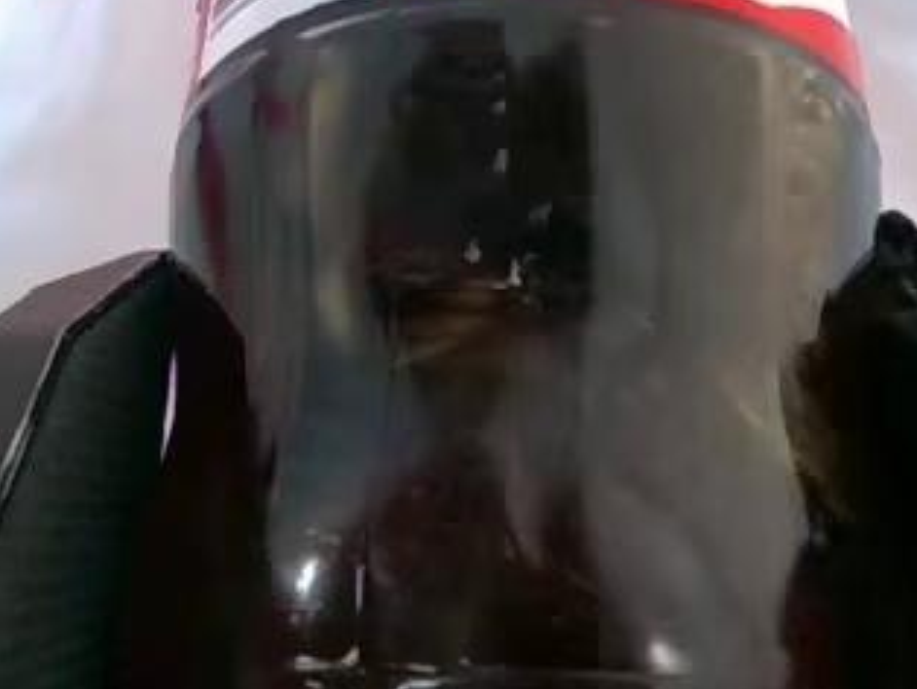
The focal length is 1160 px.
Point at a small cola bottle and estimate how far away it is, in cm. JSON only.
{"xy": [532, 602], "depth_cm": 6.8}
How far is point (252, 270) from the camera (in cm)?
8.3
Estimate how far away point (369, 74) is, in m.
0.08
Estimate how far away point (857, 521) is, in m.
0.08
